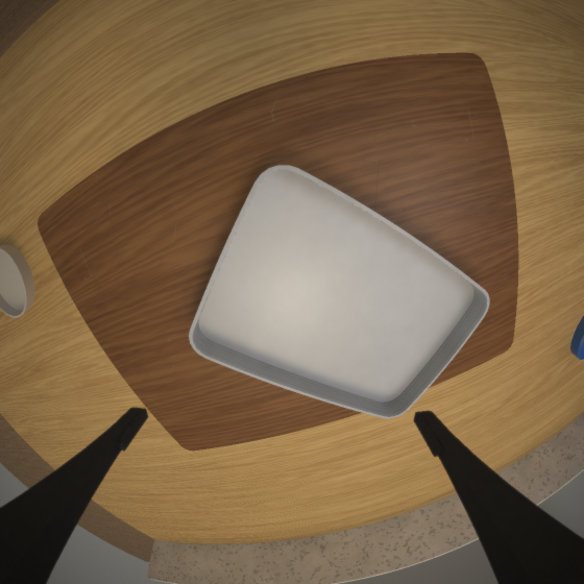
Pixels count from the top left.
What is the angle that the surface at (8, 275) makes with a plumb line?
roughly 90°
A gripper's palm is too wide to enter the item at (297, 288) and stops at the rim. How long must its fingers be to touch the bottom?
roughly 2.1 centimetres
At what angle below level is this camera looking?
roughly 66°
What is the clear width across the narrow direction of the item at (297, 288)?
roughly 14.9 centimetres
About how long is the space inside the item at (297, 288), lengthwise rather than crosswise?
roughly 21.2 centimetres
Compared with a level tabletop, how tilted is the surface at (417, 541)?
roughly 90°
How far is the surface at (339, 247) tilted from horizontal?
roughly 0°
